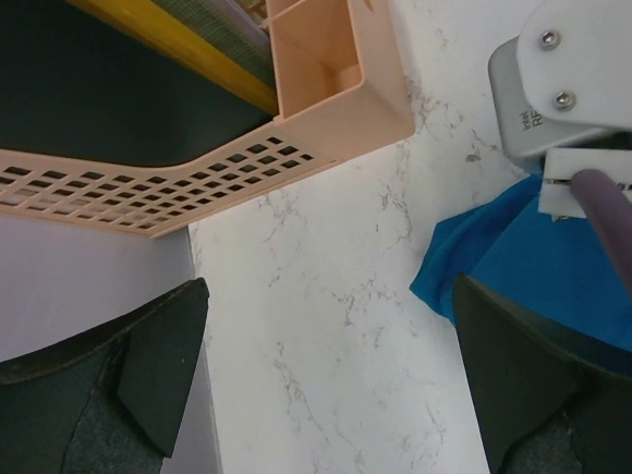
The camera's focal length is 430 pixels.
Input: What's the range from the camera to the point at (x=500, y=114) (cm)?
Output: 12.2 cm
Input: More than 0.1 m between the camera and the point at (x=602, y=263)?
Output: Yes
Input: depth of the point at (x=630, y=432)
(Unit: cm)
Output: 5.9 cm
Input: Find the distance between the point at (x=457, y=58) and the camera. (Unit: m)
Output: 0.317 m
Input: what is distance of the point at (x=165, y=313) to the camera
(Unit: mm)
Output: 113 mm
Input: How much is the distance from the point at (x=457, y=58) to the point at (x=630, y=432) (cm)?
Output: 31.1 cm
